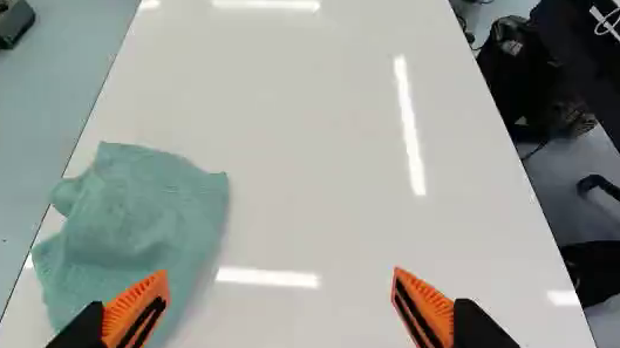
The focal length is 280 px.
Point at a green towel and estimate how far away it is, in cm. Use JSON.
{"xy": [144, 212], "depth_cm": 27.9}
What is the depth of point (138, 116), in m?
0.401
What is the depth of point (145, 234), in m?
0.269
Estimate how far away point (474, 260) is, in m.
0.300
